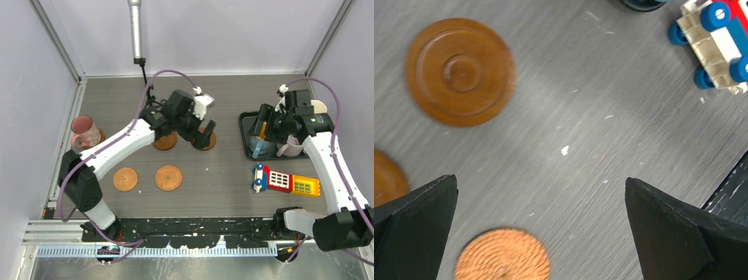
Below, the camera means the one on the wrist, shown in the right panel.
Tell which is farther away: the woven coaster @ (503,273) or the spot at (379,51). Comparing the spot at (379,51) and the woven coaster @ (503,273), the more distant object is the woven coaster @ (503,273).
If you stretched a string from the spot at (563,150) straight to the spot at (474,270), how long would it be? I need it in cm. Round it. Going straight from the spot at (563,150) to the spot at (474,270) covers 17 cm.
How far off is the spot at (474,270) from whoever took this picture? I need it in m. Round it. The spot at (474,270) has a depth from the camera of 0.31 m.
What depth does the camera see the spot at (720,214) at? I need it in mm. In camera coordinates, the spot at (720,214) has a depth of 388 mm.
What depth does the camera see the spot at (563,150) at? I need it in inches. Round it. The z-distance from the camera to the spot at (563,150) is 13 in.
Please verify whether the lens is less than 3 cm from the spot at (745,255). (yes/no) no
